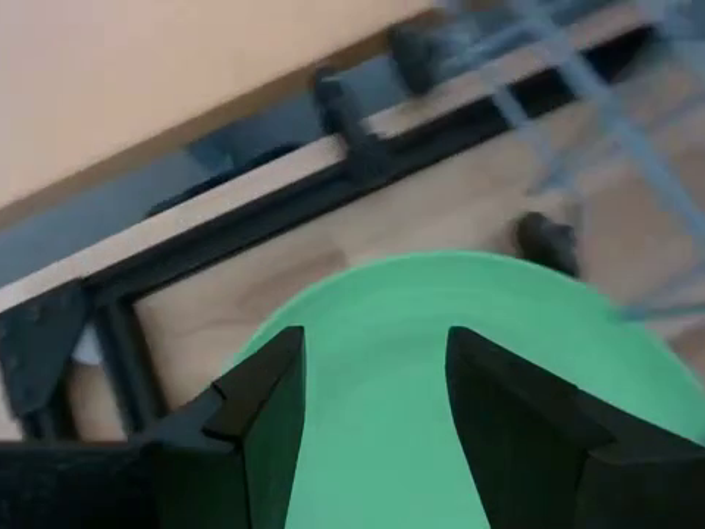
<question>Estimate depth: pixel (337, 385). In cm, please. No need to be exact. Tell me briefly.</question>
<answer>The z-distance from the camera to pixel (337, 385) is 26cm.</answer>
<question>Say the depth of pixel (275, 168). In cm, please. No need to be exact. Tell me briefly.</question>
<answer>Along the camera's viewing axis, pixel (275, 168) is 29cm out.</answer>
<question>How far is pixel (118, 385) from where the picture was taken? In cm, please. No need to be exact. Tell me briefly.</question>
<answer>Pixel (118, 385) is at a depth of 25cm.</answer>
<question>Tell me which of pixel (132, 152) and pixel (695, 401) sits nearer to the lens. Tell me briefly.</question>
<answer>For pixel (132, 152) versus pixel (695, 401), closer to the camera is pixel (695, 401).</answer>
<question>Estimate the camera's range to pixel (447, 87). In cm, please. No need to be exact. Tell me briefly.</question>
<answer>From the viewpoint of this photo, pixel (447, 87) is 29cm away.</answer>
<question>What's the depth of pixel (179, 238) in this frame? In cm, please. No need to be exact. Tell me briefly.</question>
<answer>The range from the camera to pixel (179, 238) is 27cm.</answer>
